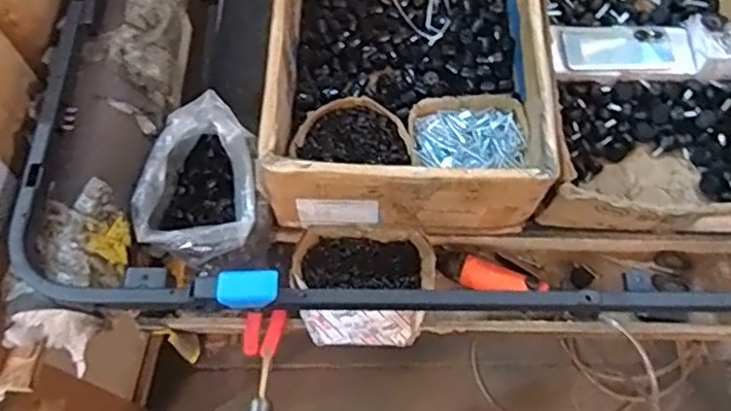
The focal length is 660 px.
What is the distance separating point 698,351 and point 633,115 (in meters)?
0.828

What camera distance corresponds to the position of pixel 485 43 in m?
0.976

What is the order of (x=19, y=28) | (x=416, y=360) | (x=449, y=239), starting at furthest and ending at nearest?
1. (x=416, y=360)
2. (x=449, y=239)
3. (x=19, y=28)

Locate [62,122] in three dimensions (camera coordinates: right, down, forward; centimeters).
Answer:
(-32.6, -9.2, 73.4)

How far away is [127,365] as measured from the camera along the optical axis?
1.311 meters

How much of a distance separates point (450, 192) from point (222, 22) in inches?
21.86

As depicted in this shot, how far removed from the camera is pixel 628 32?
959mm

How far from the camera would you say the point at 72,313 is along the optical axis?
702 mm

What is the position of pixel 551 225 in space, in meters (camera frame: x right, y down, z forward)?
(0.260, 0.026, 0.912)

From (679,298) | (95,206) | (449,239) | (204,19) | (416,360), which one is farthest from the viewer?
(416,360)

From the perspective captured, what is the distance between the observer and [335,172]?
0.758m

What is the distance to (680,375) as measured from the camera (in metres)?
1.486

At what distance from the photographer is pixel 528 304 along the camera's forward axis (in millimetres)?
659

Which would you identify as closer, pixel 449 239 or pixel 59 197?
pixel 59 197

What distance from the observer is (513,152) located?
87.7 cm

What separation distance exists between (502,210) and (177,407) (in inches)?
37.80

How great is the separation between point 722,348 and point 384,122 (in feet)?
3.698

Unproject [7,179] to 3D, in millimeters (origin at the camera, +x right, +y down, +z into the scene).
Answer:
(-404, -32, 781)

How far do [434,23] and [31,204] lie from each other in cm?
60.7

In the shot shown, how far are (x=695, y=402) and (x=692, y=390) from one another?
0.079 feet

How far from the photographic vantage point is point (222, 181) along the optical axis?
876mm

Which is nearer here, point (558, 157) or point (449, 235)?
point (558, 157)
